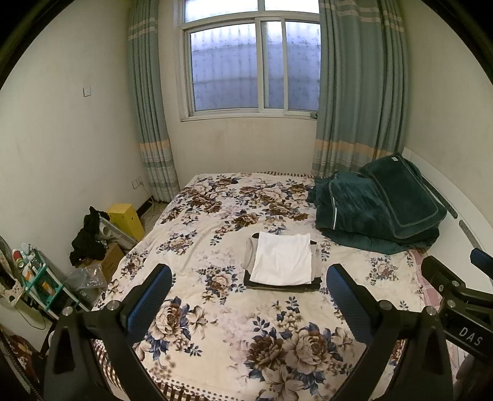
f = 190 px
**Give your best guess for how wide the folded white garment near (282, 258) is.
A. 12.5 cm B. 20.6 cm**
B

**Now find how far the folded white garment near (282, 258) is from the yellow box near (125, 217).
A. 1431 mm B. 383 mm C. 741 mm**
A

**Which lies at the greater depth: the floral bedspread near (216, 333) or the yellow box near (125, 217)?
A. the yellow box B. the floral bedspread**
A

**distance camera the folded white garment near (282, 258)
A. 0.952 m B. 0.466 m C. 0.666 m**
C

